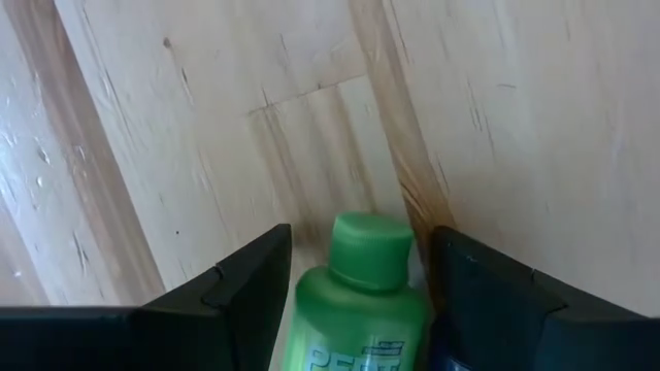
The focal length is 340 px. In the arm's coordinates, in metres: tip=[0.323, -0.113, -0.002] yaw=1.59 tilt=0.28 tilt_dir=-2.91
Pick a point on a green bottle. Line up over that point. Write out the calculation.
Green bottle: pixel (363, 294)
Spot straight below the gripper: (363, 247)
Gap right in the image ≈ 0.000 m
Gap up in the image ≈ -0.007 m
Image right, in the arm's axes = (cos(yaw), sin(yaw)) = (cos(1.59), sin(1.59)) = (-0.019, 1.000)
Image up, in the arm's axes = (-sin(yaw), cos(yaw)) = (-1.000, -0.019)
Move = gap right × image right + gap up × image up = 0.000 × (-0.019, 1.000) + (-0.007) × (-1.000, -0.019) = (0.007, 0.000) m
New position = tip + move = (0.323, -0.113) + (0.007, 0.000) = (0.330, -0.113) m
Distance to move = √(0.007² + 0.000²) = 0.007 m
Lined up to begin with (within 0.02 m)? 0.007 < 0.02, so yes
